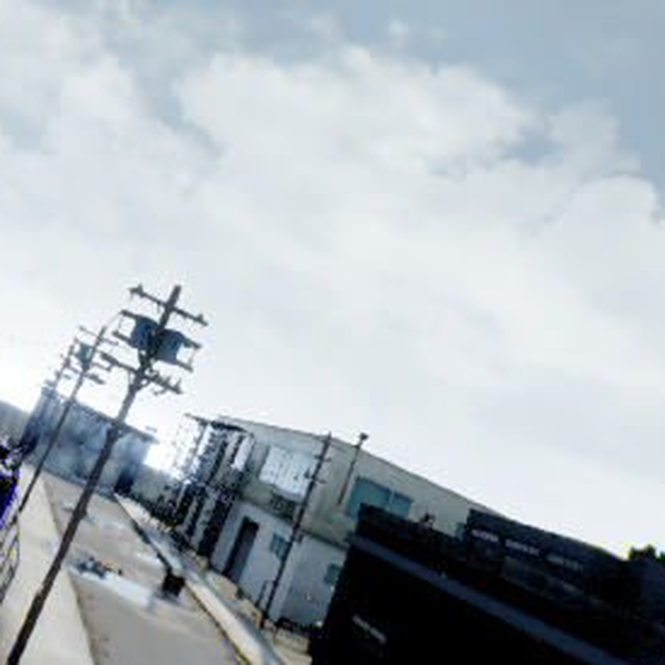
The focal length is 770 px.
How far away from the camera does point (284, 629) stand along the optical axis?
4300 centimetres

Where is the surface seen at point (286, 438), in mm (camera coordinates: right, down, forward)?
(-3491, 6555, 51847)

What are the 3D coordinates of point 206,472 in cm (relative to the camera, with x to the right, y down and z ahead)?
(-915, 940, 5469)

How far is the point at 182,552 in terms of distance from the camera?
5433cm

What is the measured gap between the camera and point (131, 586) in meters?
35.9

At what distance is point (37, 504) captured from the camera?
146 feet

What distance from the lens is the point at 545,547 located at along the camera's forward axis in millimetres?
29742

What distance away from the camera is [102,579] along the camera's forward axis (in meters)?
34.3

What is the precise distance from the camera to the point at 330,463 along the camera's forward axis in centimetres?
4460

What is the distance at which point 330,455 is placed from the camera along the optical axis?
4497 cm

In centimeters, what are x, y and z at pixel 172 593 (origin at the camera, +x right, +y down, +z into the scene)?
(-815, 1245, 3913)

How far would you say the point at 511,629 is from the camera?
25.0 m

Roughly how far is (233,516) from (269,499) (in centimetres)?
820

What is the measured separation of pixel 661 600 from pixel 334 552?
19.7 m
